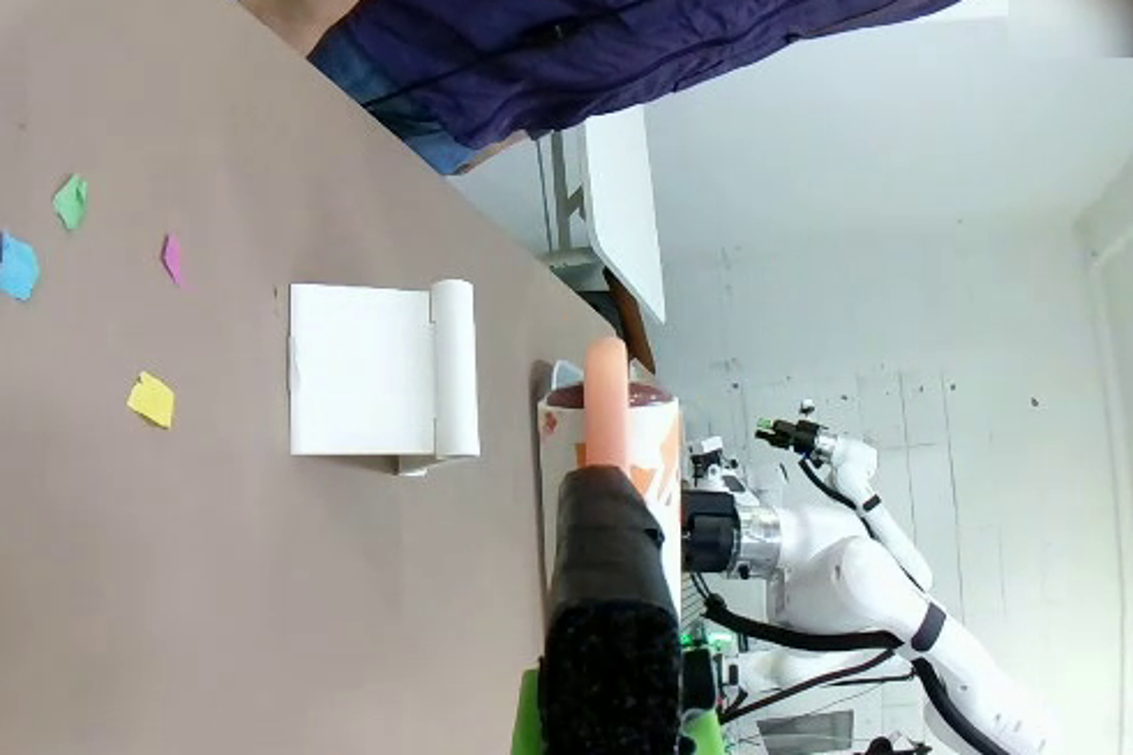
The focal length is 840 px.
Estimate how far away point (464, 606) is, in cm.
66.9
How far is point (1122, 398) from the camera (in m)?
3.158
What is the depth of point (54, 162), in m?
0.302
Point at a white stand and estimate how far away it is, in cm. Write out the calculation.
Position in the image: (381, 361)
Opposite edges: (289, 381), (476, 376)
Size in pixels = √((476 - 289)² + (381 - 376)²) = 187 px
Actual size ≈ 11.1 cm
Distance = focal length × actual size / size in pixels = 840 × 11.1 / 187 = 49.9 cm
